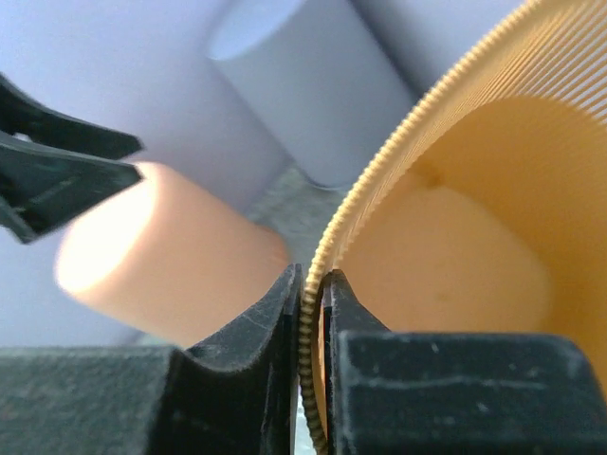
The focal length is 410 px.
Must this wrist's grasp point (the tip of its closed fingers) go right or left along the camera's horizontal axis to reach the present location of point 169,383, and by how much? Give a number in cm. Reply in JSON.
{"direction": "left", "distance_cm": 1.7}

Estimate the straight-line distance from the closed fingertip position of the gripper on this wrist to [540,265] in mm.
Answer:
131

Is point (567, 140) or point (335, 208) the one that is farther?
point (335, 208)

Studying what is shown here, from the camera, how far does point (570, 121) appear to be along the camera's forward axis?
16.8 cm

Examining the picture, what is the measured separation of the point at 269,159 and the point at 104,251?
37.2 centimetres

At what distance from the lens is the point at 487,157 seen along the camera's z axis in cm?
18.2

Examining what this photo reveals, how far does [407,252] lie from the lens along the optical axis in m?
0.18

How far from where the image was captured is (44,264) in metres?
0.69

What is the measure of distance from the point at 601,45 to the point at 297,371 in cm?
15.5

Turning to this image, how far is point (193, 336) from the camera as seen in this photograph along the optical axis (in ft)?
1.97

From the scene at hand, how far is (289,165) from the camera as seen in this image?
2.657 ft

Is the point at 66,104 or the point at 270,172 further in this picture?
the point at 270,172

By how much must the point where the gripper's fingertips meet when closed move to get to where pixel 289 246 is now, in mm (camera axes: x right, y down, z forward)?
(-27, 14, 545)

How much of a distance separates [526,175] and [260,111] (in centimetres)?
47.6

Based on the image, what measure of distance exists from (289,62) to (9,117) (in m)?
0.30

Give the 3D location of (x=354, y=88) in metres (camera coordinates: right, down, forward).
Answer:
(0.071, -0.193, 0.566)

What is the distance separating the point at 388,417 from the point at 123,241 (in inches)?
20.46

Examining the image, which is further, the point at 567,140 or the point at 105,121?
the point at 105,121

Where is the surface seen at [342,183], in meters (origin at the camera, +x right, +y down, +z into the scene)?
(0.066, -0.073, 0.678)

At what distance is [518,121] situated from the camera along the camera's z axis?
172 millimetres

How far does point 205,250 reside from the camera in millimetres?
553

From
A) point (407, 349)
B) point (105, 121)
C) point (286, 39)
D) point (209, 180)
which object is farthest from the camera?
point (209, 180)

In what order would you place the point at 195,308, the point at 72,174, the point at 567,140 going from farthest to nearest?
the point at 195,308, the point at 72,174, the point at 567,140

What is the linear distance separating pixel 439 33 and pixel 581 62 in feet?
1.38

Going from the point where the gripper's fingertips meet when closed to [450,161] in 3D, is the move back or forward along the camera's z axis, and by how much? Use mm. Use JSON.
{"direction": "forward", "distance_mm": 33}

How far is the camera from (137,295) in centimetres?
51.5

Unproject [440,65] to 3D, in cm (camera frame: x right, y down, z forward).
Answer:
(19.7, -23.2, 57.4)
